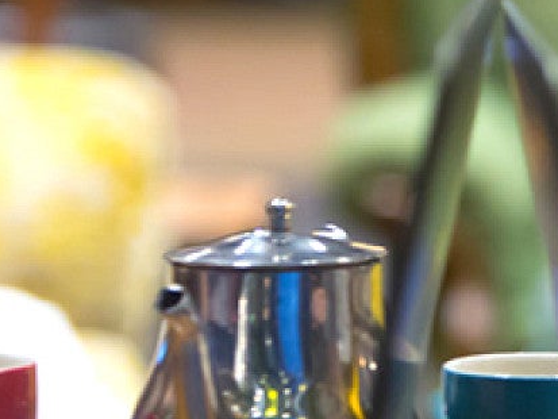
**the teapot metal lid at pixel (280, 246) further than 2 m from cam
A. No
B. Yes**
A.

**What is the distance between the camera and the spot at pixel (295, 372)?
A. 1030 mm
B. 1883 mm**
A.

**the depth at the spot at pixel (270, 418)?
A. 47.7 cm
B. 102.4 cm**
B.

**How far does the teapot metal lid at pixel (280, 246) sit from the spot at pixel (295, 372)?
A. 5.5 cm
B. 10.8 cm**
A.

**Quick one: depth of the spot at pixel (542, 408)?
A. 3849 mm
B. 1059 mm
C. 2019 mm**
B.

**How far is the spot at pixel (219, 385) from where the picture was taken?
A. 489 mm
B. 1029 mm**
B.

